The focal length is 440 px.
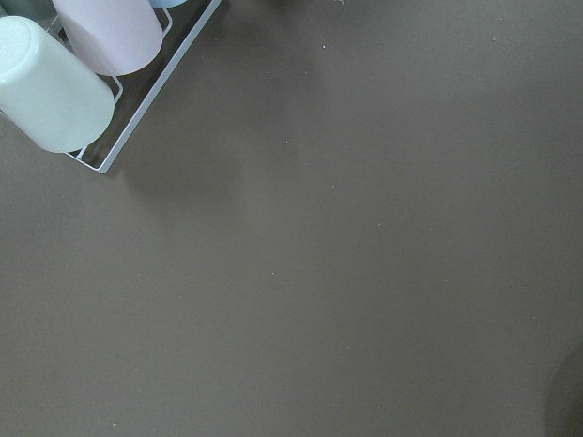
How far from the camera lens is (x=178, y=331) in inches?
16.68

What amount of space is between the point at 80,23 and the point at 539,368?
508 mm

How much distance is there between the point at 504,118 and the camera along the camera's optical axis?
455mm

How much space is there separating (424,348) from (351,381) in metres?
0.078

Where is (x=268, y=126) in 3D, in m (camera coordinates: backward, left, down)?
(-0.453, 0.024, -0.096)

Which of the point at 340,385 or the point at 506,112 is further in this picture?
the point at 506,112

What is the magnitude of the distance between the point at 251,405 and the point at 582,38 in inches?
20.32

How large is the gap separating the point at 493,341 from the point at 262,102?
333mm

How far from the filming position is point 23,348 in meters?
0.421

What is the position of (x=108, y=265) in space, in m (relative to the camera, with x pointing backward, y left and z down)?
(-0.432, 0.181, 0.047)

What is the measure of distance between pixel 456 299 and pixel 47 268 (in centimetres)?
40.5

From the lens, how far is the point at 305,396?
41.5cm

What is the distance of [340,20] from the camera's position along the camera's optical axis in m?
0.470

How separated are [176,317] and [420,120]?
0.317m

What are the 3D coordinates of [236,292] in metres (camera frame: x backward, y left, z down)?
(-0.429, 0.054, 0.073)

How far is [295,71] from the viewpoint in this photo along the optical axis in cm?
46.2

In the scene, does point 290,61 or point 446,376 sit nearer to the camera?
point 446,376

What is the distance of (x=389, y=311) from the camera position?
16.80 inches

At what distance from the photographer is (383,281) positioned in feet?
1.414

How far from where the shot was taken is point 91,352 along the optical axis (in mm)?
421

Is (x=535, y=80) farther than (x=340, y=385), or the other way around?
(x=535, y=80)
